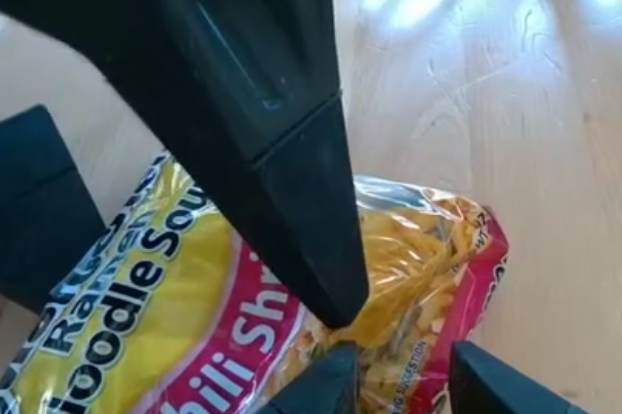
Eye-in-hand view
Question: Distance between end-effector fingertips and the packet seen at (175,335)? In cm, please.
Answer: 4.7 centimeters

